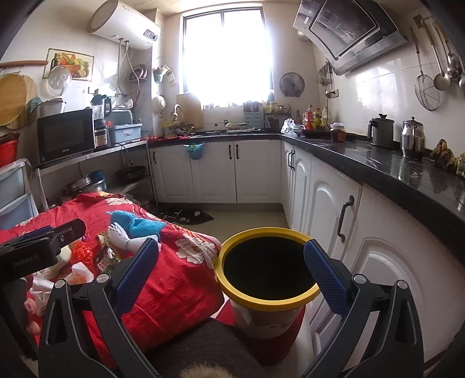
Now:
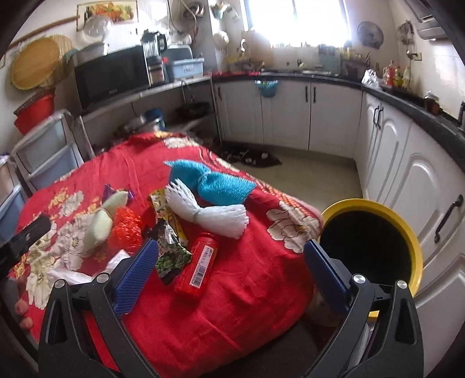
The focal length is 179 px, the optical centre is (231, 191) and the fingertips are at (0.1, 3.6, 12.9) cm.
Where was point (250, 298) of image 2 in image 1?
[162, 290]
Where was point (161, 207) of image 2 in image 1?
[105, 241]
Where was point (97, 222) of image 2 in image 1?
[62, 249]
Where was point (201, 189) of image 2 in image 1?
[131, 229]
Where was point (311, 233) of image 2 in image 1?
[207, 252]
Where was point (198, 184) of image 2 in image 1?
[129, 226]
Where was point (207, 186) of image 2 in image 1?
[134, 227]
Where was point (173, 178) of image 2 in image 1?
[113, 222]
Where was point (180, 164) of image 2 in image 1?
[117, 213]
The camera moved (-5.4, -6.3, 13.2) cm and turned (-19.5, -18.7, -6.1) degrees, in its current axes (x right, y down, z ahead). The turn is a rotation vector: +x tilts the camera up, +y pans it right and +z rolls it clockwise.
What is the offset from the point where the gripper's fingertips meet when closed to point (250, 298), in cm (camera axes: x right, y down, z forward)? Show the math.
Match in image 1: (162, 290)
Lens distortion: large, but it has little effect on this depth
Corrected for the turn = (162, 290) rotated by (19.5, 18.7, 6.1) degrees = (222, 213)
Disparity in y = 213 − 298 = -85 px
Pixels from centre = 213 − 191 = 22 px
Depth = (focal length × move down − pixels from centre × move ahead) ÷ disparity = (179 × (-6.3) − 22 × 13.2) ÷ (-85) = (-1127.7 − 290.4) ÷ (-85) = -1418.1 ÷ (-85) = 16.7 cm
Right of the camera ≈ 2.1 cm
Down from the camera ≈ 11.6 cm
From the fingertips = (right, down, depth) − fingertips = (2.1, 11.6, 16.7) − (0.1, 3.6, 12.9) = (2.0, 8.0, 3.8) cm
Would closing now pinch that exact spot? no
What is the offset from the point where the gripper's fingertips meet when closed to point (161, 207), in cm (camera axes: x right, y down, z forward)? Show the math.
Match in image 1: (105, 241)
Lens distortion: too large to triangulate
Estimated depth ≈ 27.4 cm
Right of the camera ≈ -11.3 cm
Down from the camera ≈ 2.6 cm
From the fingertips = (right, down, depth) − fingertips = (-11.3, 2.6, 27.4) − (0.1, 3.6, 12.9) = (-11.4, -1.0, 14.5) cm
Would closing now pinch that exact spot? no
